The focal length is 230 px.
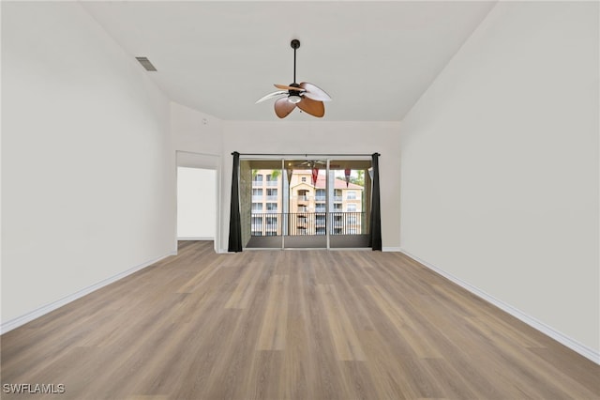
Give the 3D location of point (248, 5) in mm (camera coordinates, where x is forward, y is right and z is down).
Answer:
(2326, -507, -1932)

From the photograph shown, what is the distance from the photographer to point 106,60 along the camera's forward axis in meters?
2.84

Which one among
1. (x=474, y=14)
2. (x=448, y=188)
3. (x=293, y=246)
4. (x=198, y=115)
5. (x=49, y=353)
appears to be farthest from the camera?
(x=293, y=246)

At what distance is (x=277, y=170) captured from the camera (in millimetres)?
5434

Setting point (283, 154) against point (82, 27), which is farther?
point (283, 154)

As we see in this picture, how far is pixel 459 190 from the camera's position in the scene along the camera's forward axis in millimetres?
3014

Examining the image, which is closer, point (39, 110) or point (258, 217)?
point (39, 110)

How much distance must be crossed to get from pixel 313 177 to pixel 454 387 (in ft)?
14.8

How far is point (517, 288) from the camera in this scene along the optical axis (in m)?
2.17

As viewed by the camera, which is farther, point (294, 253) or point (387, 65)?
point (294, 253)

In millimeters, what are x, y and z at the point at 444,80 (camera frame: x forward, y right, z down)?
(3377, 2088, -1723)

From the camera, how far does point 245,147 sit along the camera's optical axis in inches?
205

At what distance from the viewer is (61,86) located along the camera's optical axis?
2.30m

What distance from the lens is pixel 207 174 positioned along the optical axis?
6.69 meters

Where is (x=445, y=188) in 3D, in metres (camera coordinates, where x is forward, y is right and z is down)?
(3.34, 2.08, -0.17)

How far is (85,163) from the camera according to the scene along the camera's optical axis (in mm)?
2566

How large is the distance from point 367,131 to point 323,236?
3.14 meters

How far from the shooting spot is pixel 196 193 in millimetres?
6672

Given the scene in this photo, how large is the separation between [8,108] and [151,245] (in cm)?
248

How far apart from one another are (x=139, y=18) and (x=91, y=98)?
40.5 inches

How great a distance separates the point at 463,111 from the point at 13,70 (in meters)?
4.52

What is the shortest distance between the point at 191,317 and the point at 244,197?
347 cm

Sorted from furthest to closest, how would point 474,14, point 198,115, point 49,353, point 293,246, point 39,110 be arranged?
point 293,246 → point 198,115 → point 474,14 → point 39,110 → point 49,353
